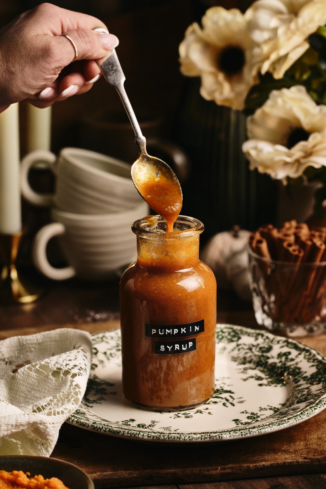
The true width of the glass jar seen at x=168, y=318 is 6.3 cm.
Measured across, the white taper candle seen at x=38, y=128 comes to 2.2 cm.
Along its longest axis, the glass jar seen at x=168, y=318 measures 13.0 cm.
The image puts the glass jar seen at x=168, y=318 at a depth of 60.7 cm.
